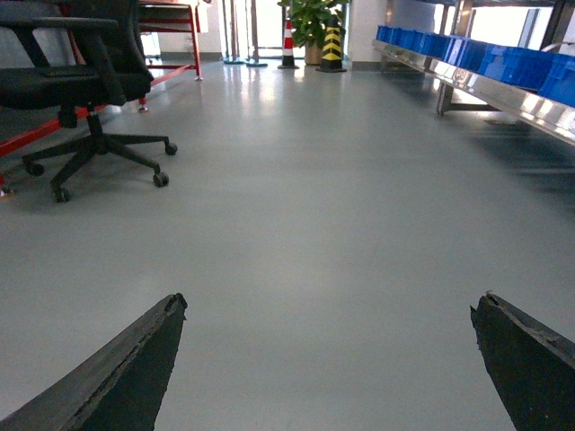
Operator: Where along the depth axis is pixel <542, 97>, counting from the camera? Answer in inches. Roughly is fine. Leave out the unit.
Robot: 52
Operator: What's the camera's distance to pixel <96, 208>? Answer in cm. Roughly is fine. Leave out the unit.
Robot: 136
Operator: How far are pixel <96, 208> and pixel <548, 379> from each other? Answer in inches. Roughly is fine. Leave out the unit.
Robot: 60
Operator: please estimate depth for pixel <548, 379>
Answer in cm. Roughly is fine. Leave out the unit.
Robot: 7
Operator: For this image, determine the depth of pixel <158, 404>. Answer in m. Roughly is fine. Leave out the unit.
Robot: 0.09
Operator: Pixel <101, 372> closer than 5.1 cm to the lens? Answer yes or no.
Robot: No.
